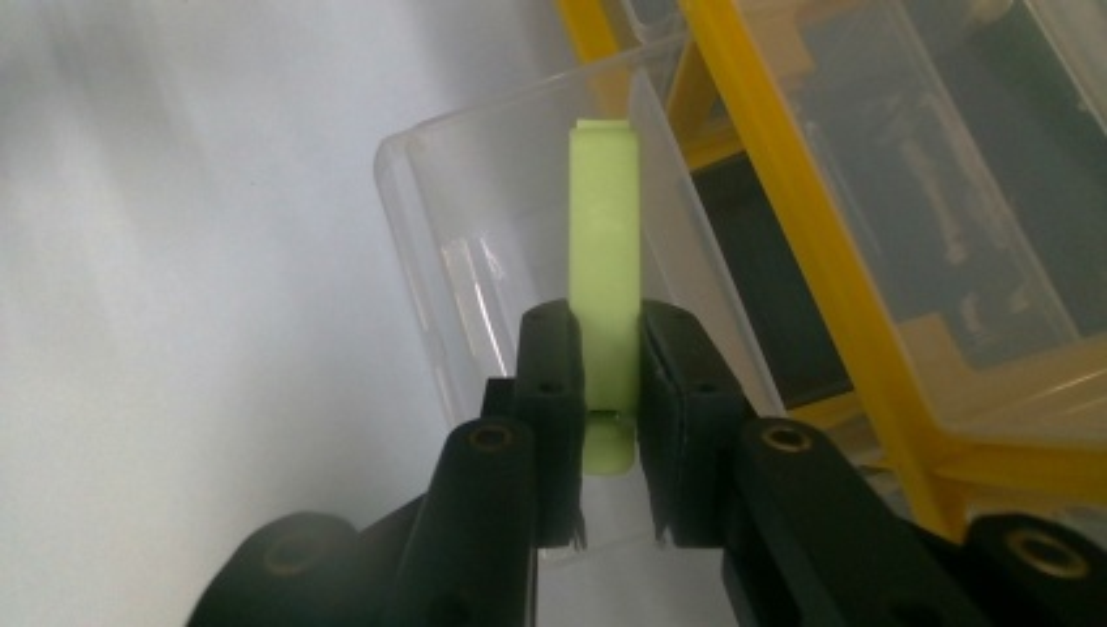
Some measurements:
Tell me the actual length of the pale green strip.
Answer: 56 mm
